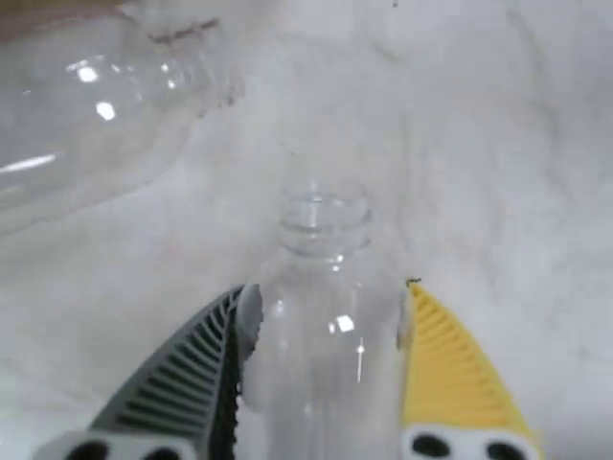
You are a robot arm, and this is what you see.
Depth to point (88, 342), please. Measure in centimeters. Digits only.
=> 14.1
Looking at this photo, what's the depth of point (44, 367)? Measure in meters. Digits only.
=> 0.143
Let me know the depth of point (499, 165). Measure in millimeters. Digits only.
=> 133
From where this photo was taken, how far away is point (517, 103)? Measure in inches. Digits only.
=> 5.1
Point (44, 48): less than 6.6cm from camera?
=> No
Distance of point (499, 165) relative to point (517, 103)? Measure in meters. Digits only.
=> 0.019
